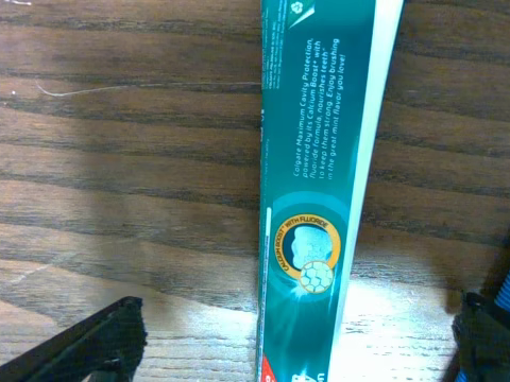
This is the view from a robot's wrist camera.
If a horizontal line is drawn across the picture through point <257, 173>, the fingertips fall below it.
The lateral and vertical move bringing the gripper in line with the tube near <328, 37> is 8 mm to the right and 70 mm up.
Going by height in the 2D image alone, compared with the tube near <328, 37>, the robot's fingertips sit lower.
